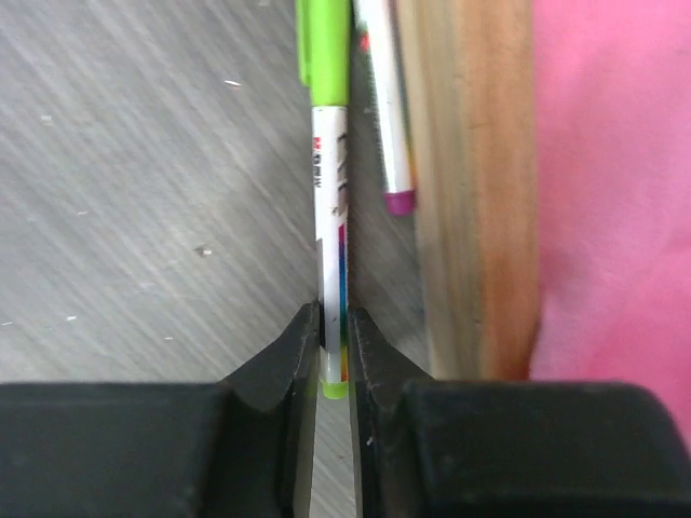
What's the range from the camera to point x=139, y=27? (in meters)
0.121 m.

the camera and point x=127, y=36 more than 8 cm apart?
Yes.

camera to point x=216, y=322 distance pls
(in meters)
0.150 m.

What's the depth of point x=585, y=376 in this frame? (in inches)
3.9 in.

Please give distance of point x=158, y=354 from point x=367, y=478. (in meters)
0.111 m.

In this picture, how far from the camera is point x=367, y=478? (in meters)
0.065 m.

